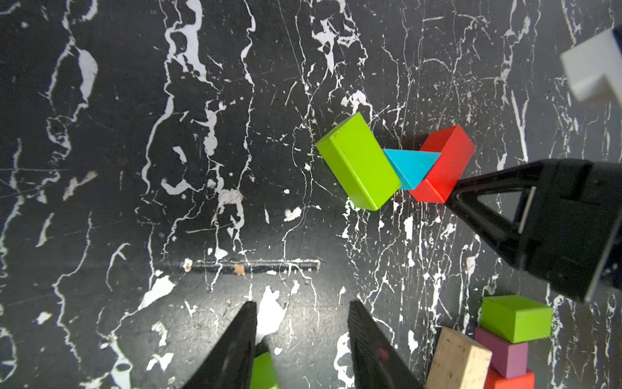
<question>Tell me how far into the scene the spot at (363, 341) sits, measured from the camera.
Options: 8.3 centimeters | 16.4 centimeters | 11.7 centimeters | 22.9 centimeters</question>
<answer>8.3 centimeters</answer>
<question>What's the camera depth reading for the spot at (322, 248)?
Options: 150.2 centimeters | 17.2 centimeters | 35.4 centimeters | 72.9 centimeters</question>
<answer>17.2 centimeters</answer>
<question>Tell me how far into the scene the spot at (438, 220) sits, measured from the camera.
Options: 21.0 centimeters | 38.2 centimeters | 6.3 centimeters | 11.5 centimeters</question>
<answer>21.0 centimeters</answer>
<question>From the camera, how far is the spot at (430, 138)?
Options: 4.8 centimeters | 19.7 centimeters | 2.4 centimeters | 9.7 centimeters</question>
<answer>19.7 centimeters</answer>
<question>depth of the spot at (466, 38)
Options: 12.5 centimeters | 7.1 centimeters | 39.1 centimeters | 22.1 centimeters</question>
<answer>22.1 centimeters</answer>
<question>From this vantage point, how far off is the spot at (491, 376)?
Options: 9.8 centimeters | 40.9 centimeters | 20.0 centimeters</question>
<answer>20.0 centimeters</answer>
